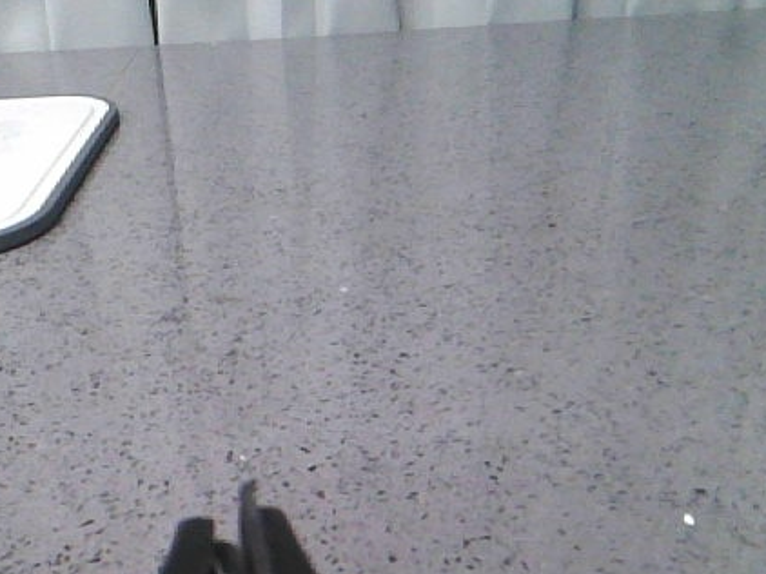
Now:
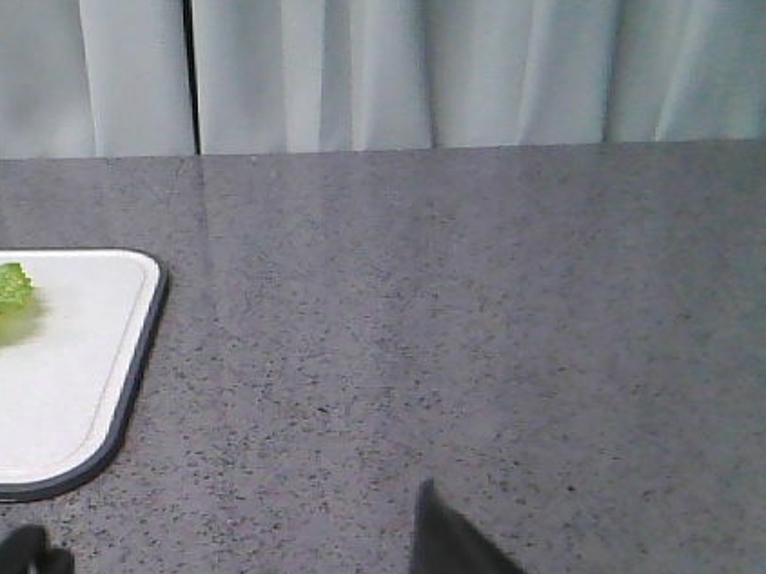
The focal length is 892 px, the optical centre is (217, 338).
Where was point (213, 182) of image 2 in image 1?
[170, 61]
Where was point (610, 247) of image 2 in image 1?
[585, 78]
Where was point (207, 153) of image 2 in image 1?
[165, 43]
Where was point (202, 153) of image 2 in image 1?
[160, 43]
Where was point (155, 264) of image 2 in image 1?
[104, 103]
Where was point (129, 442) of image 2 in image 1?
[66, 220]
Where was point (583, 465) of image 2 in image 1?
[565, 211]
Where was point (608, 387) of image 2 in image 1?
[589, 161]
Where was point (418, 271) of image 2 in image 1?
[384, 102]
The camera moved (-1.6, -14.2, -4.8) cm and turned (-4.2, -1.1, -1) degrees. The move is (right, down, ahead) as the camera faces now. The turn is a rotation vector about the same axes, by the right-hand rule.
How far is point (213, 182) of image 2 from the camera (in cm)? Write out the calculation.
In image 1: (170, 61)
Lens distortion: small
Without the rotation = (170, 61) rotated by (4.2, 1.1, 1) degrees = (192, -13)
Parallax in y = -13 - 182 = -195 px
Pixels from centre = -13 - 338 = -351 px
Depth = (focal length × move down - pixels from centre × move ahead) / parallax = (892 × (-14.2) - (-351) × (-4.8)) / (-195) = (-12666.4 - 1684.8) / (-195) = -14351.2 / (-195) = 73.6 cm
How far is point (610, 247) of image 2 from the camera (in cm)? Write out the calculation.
In image 1: (585, 78)
Lens distortion: small
Without the rotation = (585, 78) rotated by (4.2, 1.1, 1) degrees = (620, 10)
Parallax in y = 10 - 247 = -237 px
Pixels from centre = 10 - 338 = -328 px
Depth = (focal length × move down - pixels from centre × move ahead) / parallax = (892 × (-14.2) - (-328) × (-4.8)) / (-237) = (-12666.4 - 1574.4) / (-237) = -14240.8 / (-237) = 60.1 cm
